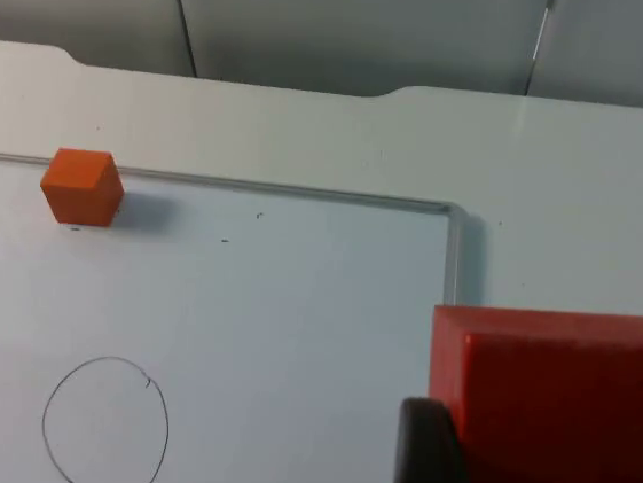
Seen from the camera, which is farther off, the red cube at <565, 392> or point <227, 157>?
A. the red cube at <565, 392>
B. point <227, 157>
B
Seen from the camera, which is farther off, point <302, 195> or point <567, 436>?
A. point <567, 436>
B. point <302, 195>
B
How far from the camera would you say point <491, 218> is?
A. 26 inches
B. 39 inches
A
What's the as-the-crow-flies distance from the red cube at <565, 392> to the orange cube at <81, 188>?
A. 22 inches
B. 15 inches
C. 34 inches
A
